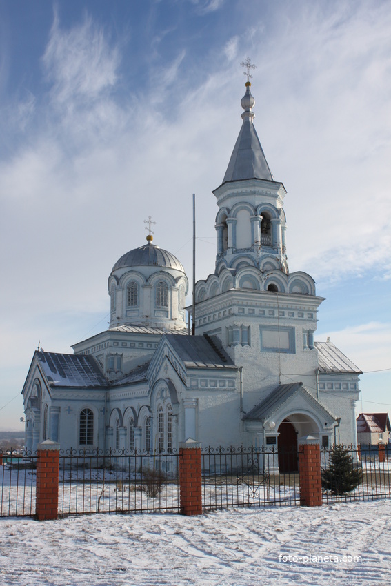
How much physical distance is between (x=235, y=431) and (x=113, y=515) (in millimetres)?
9584

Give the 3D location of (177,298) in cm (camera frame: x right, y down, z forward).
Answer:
(-90, 26, 2836)

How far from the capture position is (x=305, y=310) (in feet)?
68.6

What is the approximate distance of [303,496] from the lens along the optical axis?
36.3ft

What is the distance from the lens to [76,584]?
239 inches

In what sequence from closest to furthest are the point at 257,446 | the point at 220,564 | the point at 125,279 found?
the point at 220,564 < the point at 257,446 < the point at 125,279

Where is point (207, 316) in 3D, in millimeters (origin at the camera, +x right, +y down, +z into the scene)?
(448, 884, 21672)

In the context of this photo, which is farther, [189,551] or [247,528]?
[247,528]

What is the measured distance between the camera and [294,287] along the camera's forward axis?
69.3 ft

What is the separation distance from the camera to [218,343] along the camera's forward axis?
67.4 ft

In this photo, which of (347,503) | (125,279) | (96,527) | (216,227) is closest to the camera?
(96,527)

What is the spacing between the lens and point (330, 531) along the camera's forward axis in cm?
862

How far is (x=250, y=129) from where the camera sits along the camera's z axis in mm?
22984

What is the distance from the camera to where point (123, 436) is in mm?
22281

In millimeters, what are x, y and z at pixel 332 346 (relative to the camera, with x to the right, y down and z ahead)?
(5779, 2250, 23859)

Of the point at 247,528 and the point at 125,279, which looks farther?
the point at 125,279

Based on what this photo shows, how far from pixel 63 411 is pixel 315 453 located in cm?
1502

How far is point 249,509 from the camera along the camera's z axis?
1045cm

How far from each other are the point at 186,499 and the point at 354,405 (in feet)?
43.2

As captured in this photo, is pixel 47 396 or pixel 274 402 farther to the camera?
pixel 47 396

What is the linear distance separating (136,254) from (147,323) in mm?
3682

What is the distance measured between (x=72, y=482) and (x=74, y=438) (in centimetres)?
790

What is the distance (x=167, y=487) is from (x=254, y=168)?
502 inches
